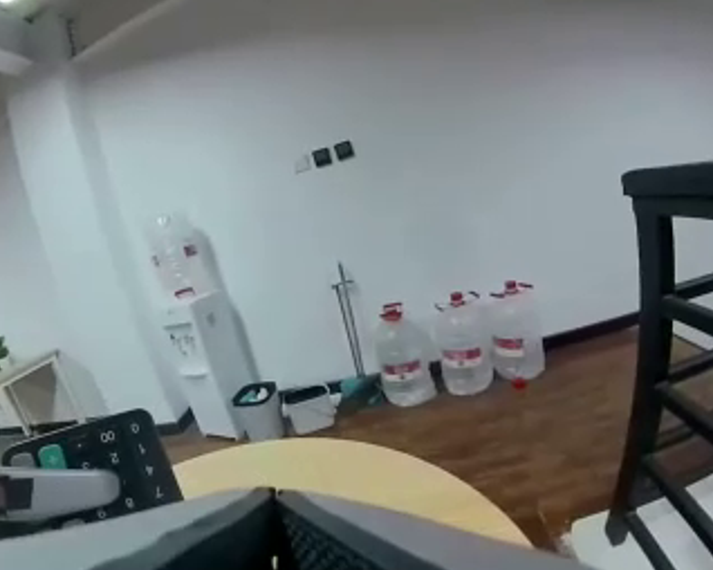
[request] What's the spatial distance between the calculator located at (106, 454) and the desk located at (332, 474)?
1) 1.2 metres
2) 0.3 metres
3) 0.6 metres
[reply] 2) 0.3 metres
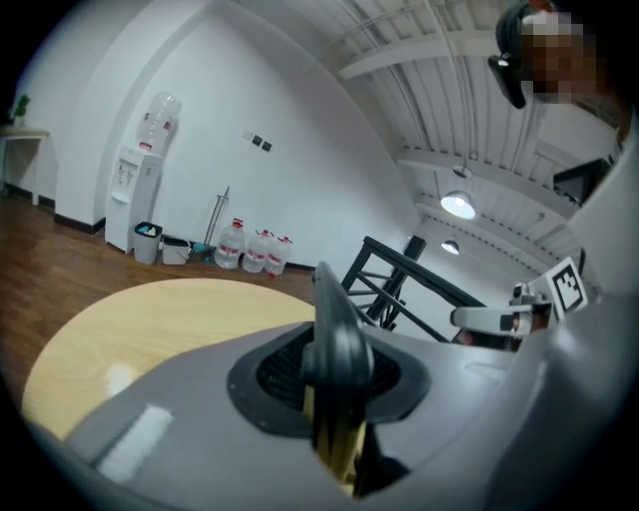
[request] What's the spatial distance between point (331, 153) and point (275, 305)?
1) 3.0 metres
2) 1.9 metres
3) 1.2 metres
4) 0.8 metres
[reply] 2) 1.9 metres
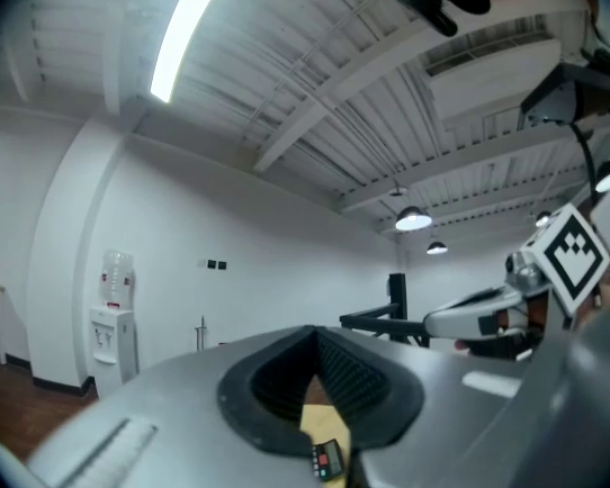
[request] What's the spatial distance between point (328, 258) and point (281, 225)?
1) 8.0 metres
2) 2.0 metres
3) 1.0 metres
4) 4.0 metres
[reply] 3) 1.0 metres
